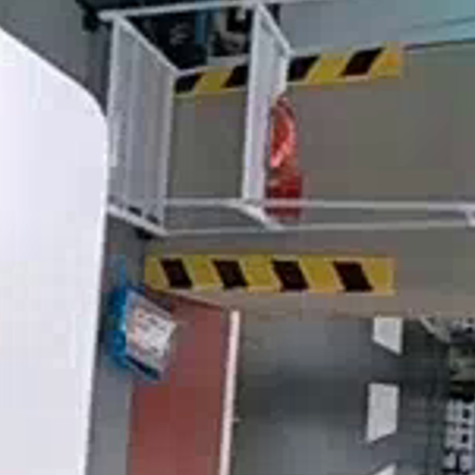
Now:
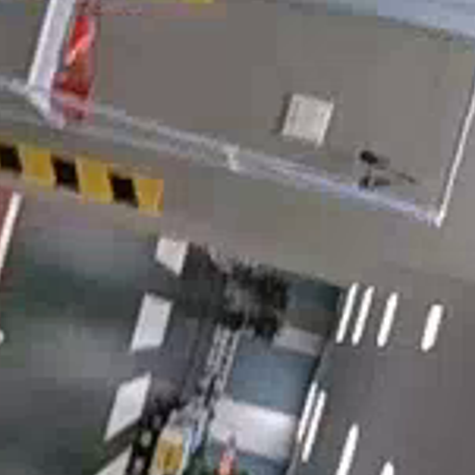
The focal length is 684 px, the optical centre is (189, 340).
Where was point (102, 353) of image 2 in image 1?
[340, 450]
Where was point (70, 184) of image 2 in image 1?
[296, 284]
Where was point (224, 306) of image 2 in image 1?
[452, 378]
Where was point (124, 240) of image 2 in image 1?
[339, 332]
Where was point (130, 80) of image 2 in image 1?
[336, 168]
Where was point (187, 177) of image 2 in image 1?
[419, 248]
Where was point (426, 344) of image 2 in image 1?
out of view
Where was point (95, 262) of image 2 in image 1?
[318, 358]
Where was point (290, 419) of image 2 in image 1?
out of view
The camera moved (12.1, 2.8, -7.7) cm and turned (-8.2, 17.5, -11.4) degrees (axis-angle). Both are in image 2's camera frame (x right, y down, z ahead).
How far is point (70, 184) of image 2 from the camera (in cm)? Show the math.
Same point in image 1: (296, 284)
Lens distortion: small
Without the rotation = (296, 284) rotated by (8.2, -17.5, 11.4) degrees = (106, 186)
Shift in x = 106 − 70 = 36 px
Pixels from centre = 106 − 189 = -83 px
Depth = (focal length × move right − pixels from centre × move ahead) / shift = (684 × 12.1 − (-83) × (-7.7)) / 36 = (8276.4 − 639.1) / 36 = 7637.3 / 36 = 212.1 cm
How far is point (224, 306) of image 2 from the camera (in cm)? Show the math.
Same point in image 1: (452, 378)
Lens distortion: small
Without the rotation = (452, 378) rotated by (8.2, -17.5, 11.4) degrees = (230, 308)
Shift in x = 230 − 224 = 6 px, too small to triangulate
Estimated depth ≈ 1452.2 cm
